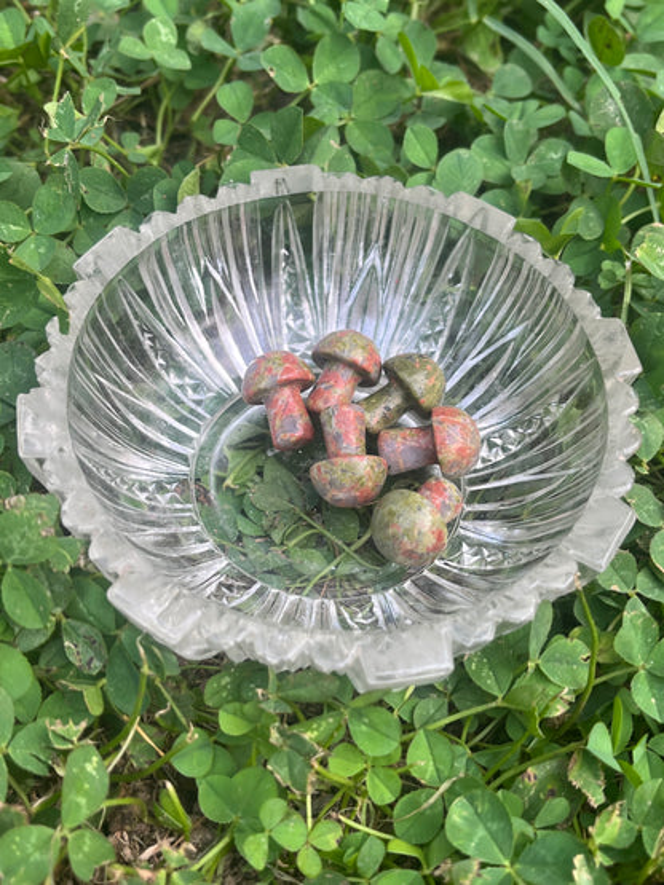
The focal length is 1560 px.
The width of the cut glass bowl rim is 0.169 meters.
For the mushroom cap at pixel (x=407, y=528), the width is 0.024 meters.
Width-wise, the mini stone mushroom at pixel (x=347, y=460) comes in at 0.021 meters.
